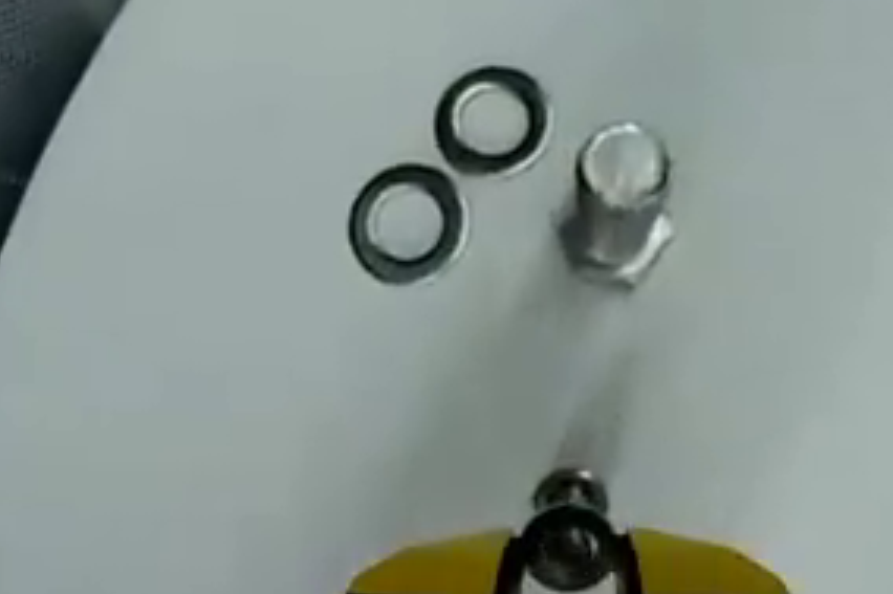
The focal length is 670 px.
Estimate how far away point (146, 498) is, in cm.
18.3
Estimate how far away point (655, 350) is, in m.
0.185
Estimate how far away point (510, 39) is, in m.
0.206
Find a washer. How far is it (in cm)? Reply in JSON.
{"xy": [492, 80], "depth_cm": 20.1}
